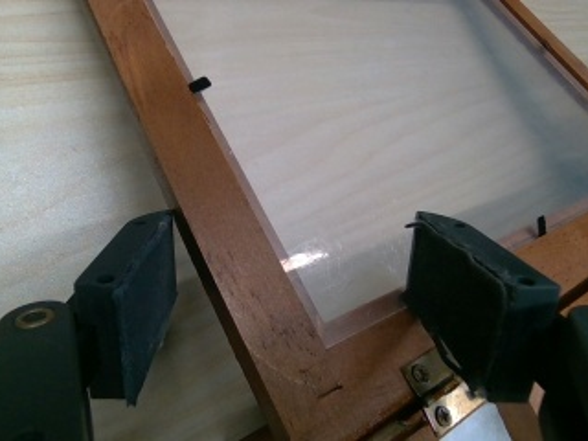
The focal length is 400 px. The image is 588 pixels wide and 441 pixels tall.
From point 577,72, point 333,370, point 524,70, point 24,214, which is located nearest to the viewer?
point 333,370

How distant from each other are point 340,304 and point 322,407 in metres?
0.067

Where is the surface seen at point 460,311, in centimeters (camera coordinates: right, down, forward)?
(3.1, 1.7, 7.7)

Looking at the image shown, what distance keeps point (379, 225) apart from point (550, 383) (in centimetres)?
10.8

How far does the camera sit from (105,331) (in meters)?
0.064

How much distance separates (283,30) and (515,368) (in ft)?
0.548

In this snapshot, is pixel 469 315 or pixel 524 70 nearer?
pixel 469 315

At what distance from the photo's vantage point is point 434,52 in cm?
24.0

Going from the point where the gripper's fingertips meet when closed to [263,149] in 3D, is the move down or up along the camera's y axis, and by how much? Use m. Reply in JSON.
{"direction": "up", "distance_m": 0.035}

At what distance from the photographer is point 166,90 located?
0.108 metres

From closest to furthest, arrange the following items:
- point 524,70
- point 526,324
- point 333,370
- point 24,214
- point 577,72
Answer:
point 526,324 < point 333,370 < point 24,214 < point 577,72 < point 524,70

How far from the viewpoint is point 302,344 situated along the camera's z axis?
8.6 cm

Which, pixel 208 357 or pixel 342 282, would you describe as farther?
pixel 342 282

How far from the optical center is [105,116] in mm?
128

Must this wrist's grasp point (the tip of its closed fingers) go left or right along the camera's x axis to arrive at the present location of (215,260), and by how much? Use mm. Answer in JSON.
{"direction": "left", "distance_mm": 17}

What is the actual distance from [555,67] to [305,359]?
236 millimetres

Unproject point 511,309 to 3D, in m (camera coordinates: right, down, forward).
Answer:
(0.034, 0.014, 0.065)

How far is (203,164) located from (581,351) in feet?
0.270

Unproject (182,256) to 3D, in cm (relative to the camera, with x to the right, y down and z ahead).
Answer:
(-3.3, 1.1, 11.5)

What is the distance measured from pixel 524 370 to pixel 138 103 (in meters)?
0.102

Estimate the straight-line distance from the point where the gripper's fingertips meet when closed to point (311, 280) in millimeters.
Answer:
35

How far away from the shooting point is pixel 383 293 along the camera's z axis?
15.8 cm

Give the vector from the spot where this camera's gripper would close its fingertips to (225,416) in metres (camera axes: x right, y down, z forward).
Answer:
(-0.020, 0.049, 0.000)

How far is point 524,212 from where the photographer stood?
8.79 inches

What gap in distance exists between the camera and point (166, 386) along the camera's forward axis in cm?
10.9

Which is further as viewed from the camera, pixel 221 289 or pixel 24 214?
pixel 24 214

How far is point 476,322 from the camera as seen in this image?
0.236ft
